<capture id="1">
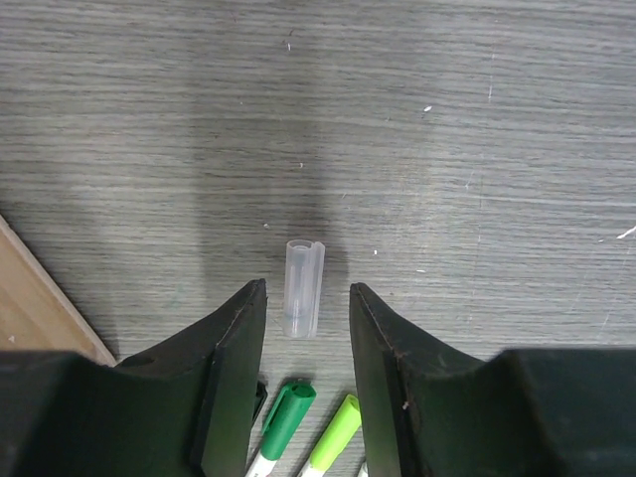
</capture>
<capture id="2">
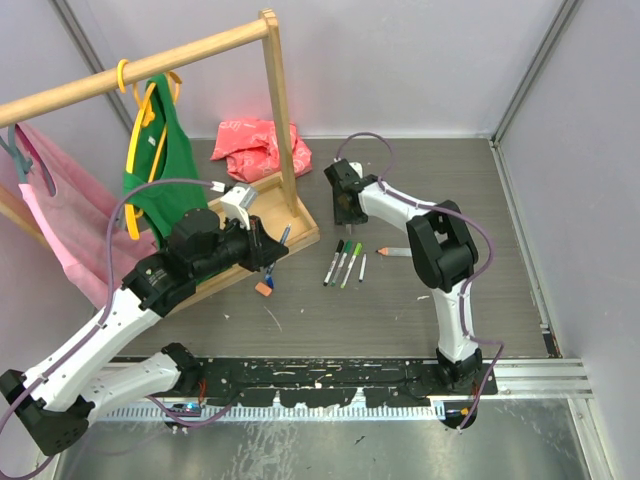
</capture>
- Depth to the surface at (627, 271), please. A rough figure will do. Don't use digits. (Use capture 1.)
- seventeen centimetres
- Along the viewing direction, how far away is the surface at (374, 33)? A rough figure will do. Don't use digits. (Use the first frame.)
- thirteen centimetres
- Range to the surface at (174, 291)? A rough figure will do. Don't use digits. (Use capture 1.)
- sixteen centimetres
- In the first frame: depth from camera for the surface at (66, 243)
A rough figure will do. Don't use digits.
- fifteen centimetres
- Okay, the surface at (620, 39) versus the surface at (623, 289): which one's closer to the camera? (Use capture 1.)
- the surface at (620, 39)
